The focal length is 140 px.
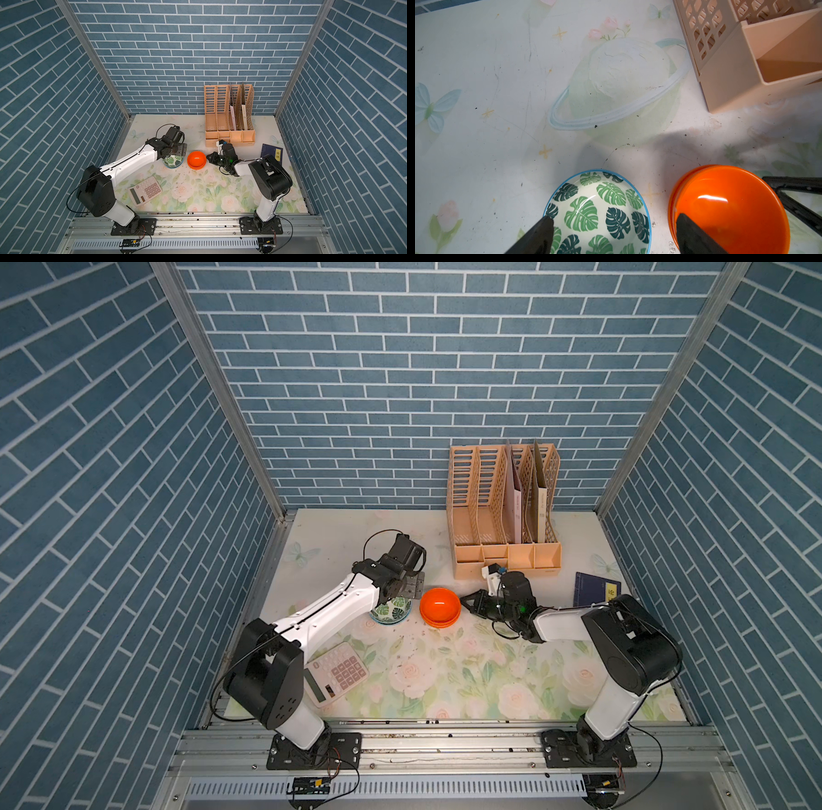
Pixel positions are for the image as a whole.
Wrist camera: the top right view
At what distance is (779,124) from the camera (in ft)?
0.723

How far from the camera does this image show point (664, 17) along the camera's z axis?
26.6cm

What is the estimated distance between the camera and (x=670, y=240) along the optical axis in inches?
8.19

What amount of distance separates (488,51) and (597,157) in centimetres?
30.0

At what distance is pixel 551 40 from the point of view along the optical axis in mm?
278

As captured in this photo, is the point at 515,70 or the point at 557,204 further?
the point at 515,70

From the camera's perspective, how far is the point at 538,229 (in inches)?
3.06

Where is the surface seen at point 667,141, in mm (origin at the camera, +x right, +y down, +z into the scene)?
(85, 12, 231)

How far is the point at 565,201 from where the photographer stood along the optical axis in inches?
7.08

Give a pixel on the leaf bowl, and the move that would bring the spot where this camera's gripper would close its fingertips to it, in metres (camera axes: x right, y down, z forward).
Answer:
(598, 211), offset (-0.023, 0.051, 0.104)

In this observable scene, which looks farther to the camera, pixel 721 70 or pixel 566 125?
pixel 566 125

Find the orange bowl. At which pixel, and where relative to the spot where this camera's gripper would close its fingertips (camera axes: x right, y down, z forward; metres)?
(723, 204), offset (0.139, 0.034, 0.086)

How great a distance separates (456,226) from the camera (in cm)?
23.4

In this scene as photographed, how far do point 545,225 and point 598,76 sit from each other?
229mm

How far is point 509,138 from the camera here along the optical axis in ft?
0.825

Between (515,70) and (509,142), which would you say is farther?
(515,70)

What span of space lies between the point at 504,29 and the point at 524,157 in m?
0.253

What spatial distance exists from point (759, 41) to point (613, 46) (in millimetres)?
205

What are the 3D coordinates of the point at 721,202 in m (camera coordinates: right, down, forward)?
(0.137, 0.083, 0.183)
